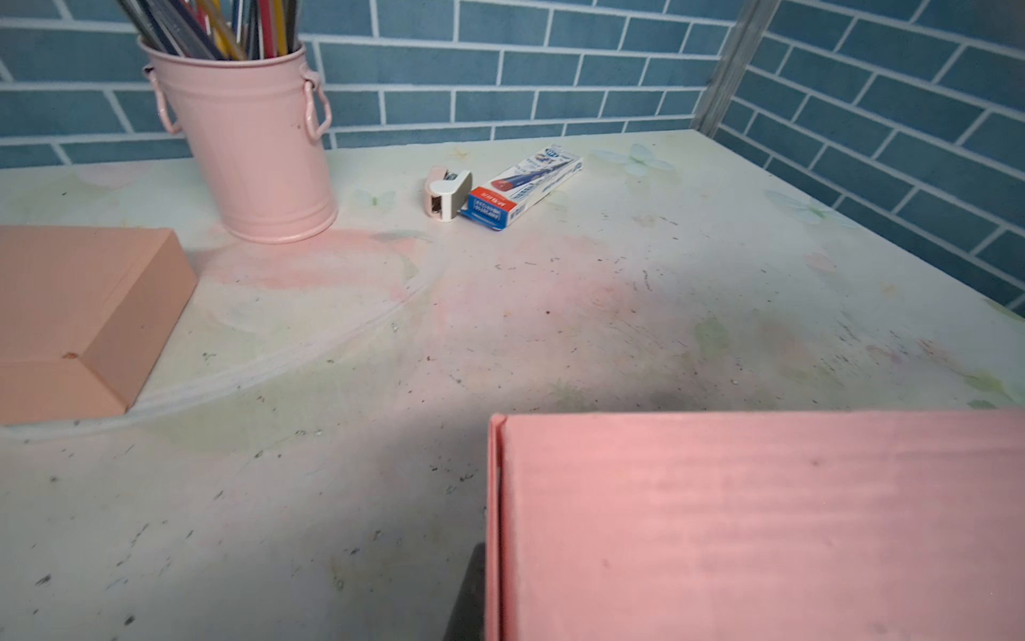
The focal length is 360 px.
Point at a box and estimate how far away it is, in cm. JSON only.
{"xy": [97, 288], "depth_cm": 19.4}
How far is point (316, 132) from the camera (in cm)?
27.3
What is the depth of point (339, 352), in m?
0.239
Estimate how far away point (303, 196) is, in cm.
29.0
